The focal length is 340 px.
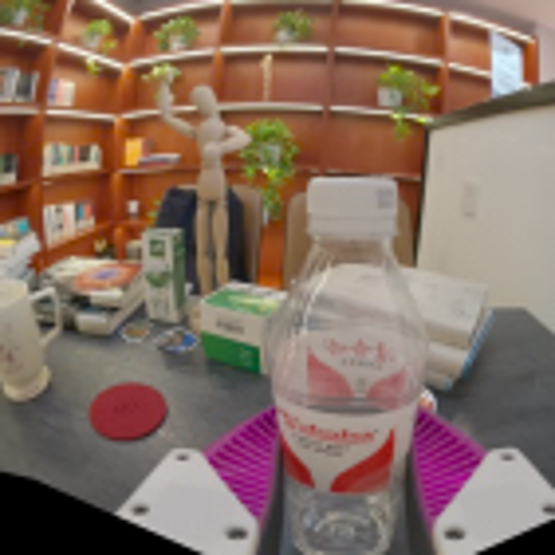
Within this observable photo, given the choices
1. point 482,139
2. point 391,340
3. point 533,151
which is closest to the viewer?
point 391,340

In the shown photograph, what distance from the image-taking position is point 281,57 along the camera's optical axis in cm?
207.5

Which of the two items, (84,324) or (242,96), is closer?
(84,324)

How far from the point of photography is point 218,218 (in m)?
0.437

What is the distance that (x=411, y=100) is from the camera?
1.896 meters

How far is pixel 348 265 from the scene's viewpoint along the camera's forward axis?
0.318 ft

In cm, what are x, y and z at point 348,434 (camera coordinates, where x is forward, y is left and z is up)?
(9.4, -2.0, -4.7)

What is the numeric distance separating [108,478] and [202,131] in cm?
39.0

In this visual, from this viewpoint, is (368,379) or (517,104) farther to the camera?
(517,104)

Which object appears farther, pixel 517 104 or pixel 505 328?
pixel 517 104

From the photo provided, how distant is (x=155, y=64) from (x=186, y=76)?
304mm

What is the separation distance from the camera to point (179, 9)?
6.323 ft

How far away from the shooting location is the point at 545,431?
0.237 meters

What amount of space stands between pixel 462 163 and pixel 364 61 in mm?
1673

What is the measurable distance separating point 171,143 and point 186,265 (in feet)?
5.705

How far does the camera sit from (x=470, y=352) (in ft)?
1.040

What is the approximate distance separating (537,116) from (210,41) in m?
2.456

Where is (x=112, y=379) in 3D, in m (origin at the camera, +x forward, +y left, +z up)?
(0.356, 0.198, -0.118)

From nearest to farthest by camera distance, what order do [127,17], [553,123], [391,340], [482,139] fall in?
[391,340], [553,123], [482,139], [127,17]

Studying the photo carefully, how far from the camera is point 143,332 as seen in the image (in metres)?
0.464

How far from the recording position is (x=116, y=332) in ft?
1.516

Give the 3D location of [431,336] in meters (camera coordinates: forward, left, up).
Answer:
(0.334, -0.159, -0.064)

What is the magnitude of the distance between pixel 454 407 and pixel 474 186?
0.672 metres
